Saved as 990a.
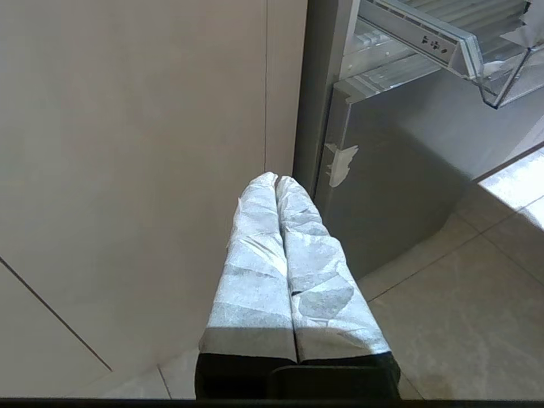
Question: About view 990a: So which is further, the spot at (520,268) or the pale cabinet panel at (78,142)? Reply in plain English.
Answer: The spot at (520,268) lies farther out.

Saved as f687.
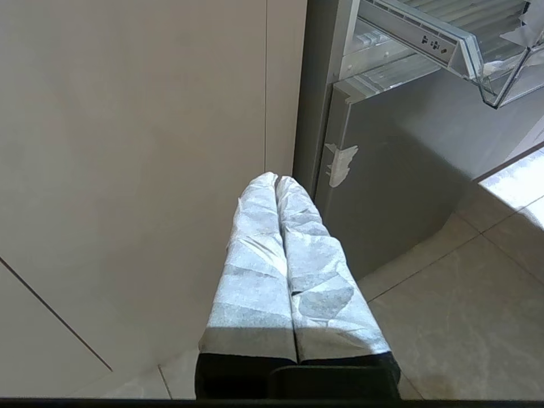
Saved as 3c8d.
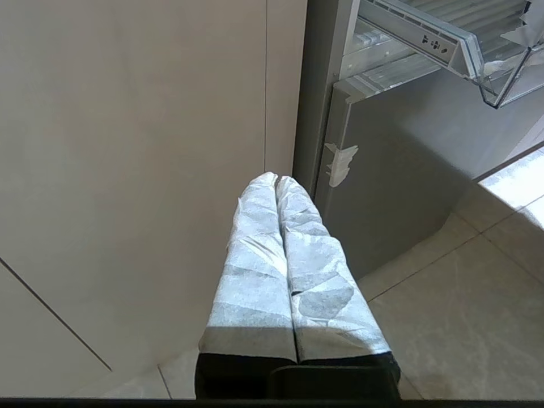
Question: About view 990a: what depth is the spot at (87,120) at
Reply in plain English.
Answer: Roughly 455 mm from the viewpoint.

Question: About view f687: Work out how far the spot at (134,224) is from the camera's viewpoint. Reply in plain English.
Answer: Depth: 631 mm.

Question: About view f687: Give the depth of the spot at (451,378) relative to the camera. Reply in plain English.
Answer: About 1081 mm from the camera.

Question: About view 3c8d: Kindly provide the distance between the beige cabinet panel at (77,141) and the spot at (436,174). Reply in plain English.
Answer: That's roughly 832 mm.

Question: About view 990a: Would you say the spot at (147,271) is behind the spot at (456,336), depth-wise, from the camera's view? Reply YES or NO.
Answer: NO

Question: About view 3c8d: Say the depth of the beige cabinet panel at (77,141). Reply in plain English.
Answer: It's about 467 mm away.

